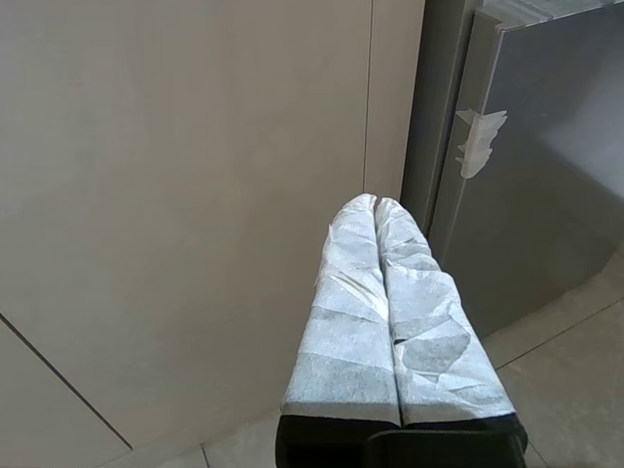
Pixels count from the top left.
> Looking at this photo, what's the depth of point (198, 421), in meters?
approx. 0.905 m
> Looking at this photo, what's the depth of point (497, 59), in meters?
approx. 0.479 m
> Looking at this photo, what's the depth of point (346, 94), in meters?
approx. 0.529 m
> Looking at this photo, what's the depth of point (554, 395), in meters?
approx. 1.030 m
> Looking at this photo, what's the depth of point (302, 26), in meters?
approx. 0.450 m
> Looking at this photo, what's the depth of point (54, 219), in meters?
approx. 0.468 m
